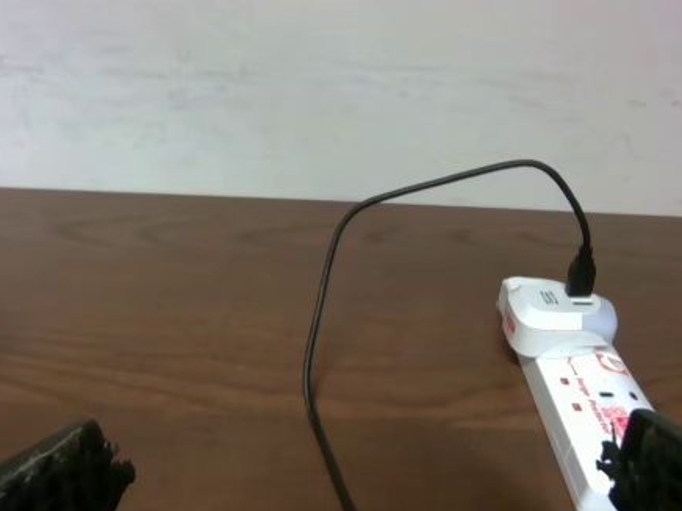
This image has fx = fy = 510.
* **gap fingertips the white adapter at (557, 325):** 269 mm
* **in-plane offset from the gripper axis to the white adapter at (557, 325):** right by 131 mm / down by 93 mm
